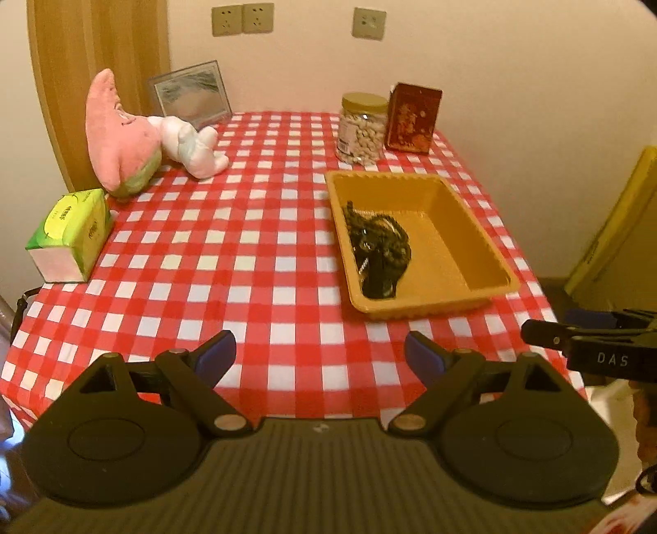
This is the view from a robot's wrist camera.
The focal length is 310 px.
Compare the depth of point (308, 22) and the pink plush star at (123, 132). Which is farther?
Point (308, 22)
Point (188, 278): more than 300 millimetres from the lens or not? Answer yes or no.
Yes
Determine whether the yellow tray at (472, 230) is positioned at a distance of less than 230 millimetres from the camera. Answer yes or no.
No
Distance from camera: which is greater, the green tissue box at (72, 234) or the red box at (413, 117)?
The red box
How long would a straight line from the green tissue box at (72, 234) to the yellow tray at (472, 230) be? Give it in millimeters.
561 millimetres
